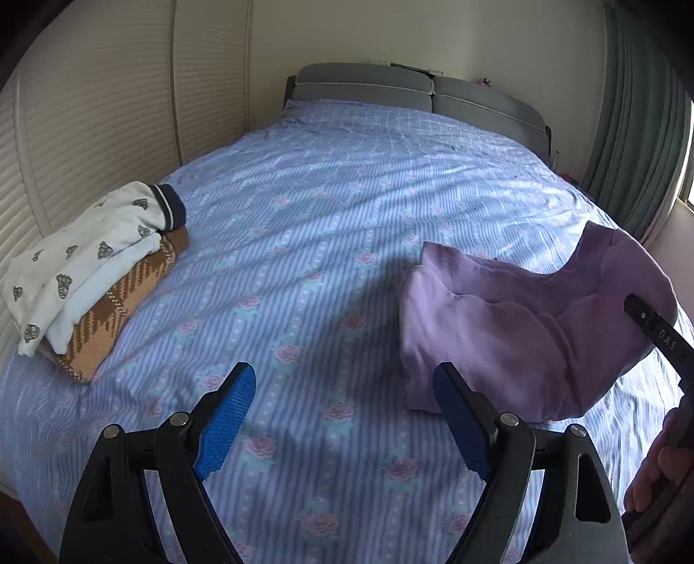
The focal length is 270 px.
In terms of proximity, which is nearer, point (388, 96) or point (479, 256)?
point (479, 256)

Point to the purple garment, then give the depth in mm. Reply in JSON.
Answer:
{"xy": [512, 334], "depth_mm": 211}

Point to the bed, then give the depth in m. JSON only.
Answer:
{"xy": [330, 243], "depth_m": 0.316}

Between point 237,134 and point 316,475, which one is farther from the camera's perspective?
point 237,134

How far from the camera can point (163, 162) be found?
1.035m

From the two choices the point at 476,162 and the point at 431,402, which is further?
the point at 476,162

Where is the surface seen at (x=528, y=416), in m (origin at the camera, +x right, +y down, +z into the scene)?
(0.151, 0.099, 0.162)

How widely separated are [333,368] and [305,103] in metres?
1.639

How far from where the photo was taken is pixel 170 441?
0.057 m

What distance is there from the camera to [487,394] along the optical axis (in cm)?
16.7

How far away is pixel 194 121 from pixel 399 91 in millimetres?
1252

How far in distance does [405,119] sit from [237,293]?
1221 millimetres

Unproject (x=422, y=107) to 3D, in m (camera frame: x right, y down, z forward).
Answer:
(0.488, -1.150, 1.296)

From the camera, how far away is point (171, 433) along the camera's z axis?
0.199 ft

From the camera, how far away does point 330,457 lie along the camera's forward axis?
16.1 centimetres

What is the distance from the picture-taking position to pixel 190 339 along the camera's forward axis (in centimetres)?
21.7

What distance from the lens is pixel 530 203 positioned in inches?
20.25

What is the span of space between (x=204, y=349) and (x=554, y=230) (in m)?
0.620

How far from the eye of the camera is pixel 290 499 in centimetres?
13.7
